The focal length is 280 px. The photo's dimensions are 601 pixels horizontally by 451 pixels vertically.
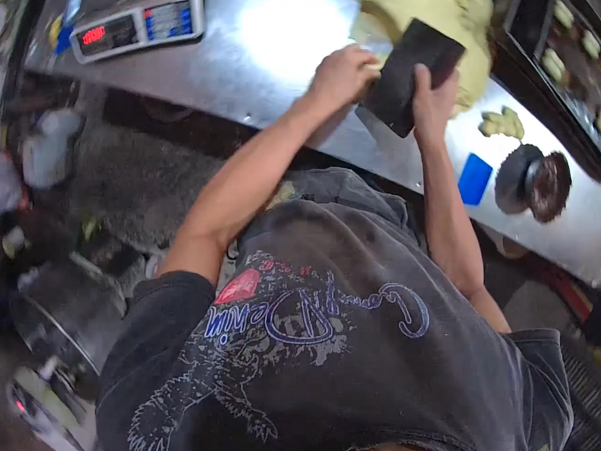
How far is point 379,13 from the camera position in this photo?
1.395 feet

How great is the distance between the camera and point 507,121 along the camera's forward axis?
1.706 feet

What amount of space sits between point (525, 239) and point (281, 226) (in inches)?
31.27

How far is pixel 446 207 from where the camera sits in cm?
37.6

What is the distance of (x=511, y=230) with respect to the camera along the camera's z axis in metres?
0.658

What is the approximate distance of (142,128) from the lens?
1254 mm

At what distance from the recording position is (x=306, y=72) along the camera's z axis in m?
0.506

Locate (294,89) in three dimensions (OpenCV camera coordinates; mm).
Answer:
(-16, -273, 525)

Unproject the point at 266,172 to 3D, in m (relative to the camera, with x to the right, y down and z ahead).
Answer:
(-0.043, -0.066, 0.347)

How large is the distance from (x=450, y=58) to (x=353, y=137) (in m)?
0.264

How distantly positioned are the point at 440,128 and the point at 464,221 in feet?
0.474

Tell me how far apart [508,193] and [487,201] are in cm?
7.4

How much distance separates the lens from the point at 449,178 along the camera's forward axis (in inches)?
14.58

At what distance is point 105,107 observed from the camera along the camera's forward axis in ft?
3.894

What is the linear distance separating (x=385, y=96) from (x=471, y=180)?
1.103 feet

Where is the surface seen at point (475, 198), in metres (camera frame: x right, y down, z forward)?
(0.445, -0.067, 0.619)

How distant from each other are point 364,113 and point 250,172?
32.6 centimetres

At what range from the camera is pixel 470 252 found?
0.351m
